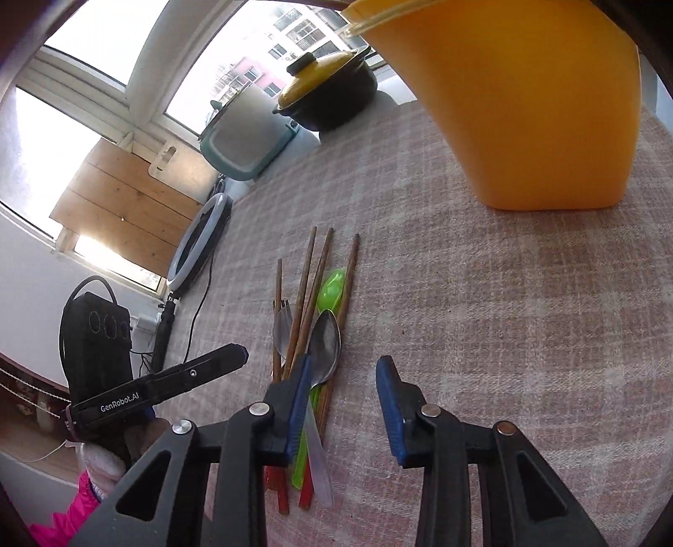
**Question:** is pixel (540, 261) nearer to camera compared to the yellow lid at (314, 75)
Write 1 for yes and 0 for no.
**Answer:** 1

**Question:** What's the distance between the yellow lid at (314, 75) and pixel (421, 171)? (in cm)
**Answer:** 23.7 centimetres.

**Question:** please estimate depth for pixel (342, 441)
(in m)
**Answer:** 0.150 metres.

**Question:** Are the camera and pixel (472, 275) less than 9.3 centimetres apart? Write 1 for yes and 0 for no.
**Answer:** 0

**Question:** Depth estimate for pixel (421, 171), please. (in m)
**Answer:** 0.193 metres.

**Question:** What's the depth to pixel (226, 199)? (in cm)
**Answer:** 48.4 centimetres.

